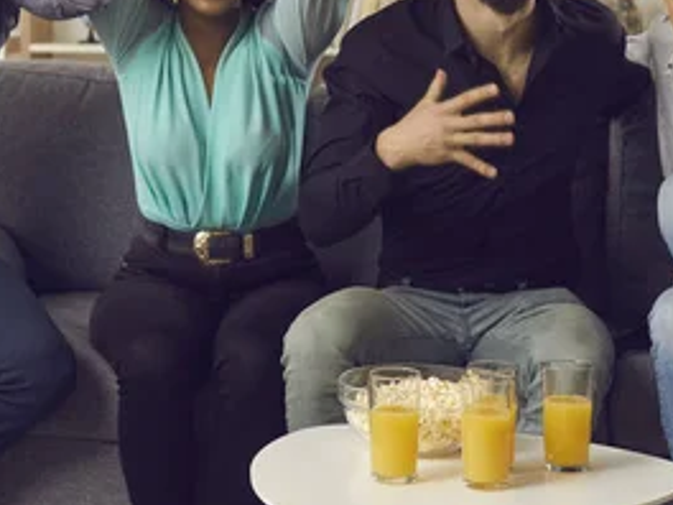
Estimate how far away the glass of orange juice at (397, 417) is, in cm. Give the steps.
Endpoints: (394, 365), (394, 483)
Real span ≈ 12.8 cm
Apparent span = 483 - 365 = 118 px
Focal length ≈ 1670 px
Depth = focal length * real span / apparent span = 1670 * 12.8 / 118 = 181.2 cm
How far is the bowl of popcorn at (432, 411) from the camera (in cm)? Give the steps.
Endpoints: (339, 401), (461, 401)
Real span ≈ 13.8 cm
Apparent span = 461 - 339 = 122 px
Depth = focal length * real span / apparent span = 1670 * 13.8 / 122 = 188.9 cm
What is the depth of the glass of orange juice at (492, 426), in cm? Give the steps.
Endpoints: (488, 362), (488, 489)
Real span ≈ 13.6 cm
Apparent span = 489 - 362 = 127 px
Depth = focal length * real span / apparent span = 1670 * 13.6 / 127 = 178.8 cm
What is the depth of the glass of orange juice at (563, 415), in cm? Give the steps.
Endpoints: (567, 360), (567, 472)
Real span ≈ 12.5 cm
Apparent span = 472 - 360 = 112 px
Depth = focal length * real span / apparent span = 1670 * 12.5 / 112 = 186.4 cm
